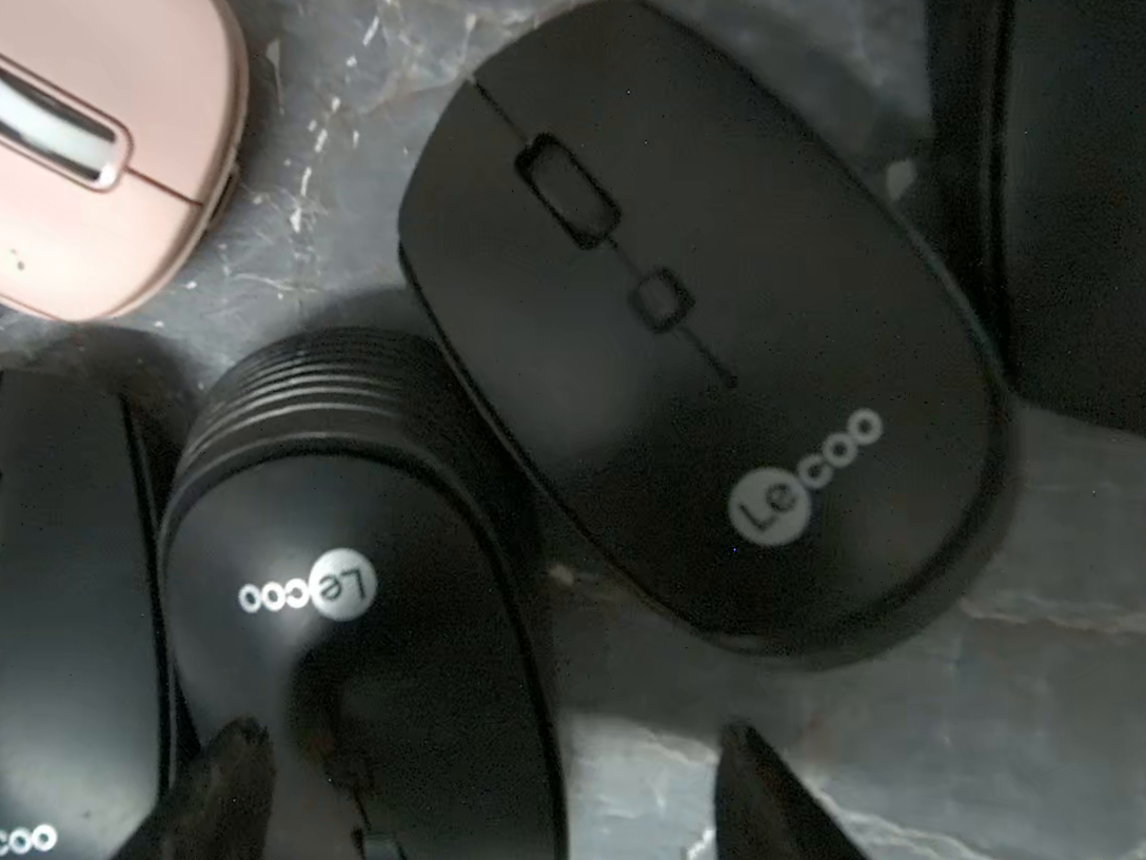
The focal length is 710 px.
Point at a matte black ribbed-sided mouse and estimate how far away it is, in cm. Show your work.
Location: (367, 625)
Edges: (172, 663), (540, 624)
Apparent size = √((540 − 172)² + (663 − 624)²) = 370 px
Physical size ≈ 5.7 cm
Distance = focal length × physical size / apparent size = 710 × 5.7 / 370 = 10.9 cm
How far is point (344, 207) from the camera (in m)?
0.123
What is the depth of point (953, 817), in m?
0.117
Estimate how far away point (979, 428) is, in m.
0.083
